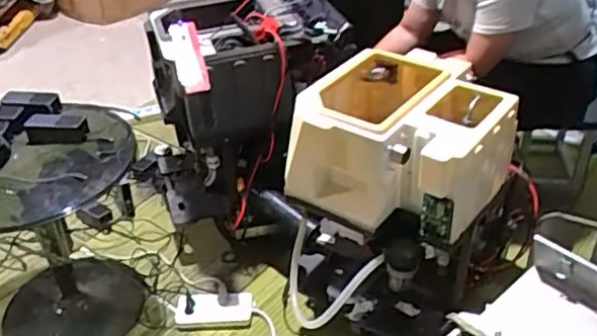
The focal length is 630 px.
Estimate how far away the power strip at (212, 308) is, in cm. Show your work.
Endpoints: (175, 311), (252, 308)
True size ≈ 19.9 cm
Apparent size = √((252 − 175)² + (311 − 308)²) = 77 px
Depth = focal length × true size / apparent size = 630 × 19.9 / 77 = 162.8 cm
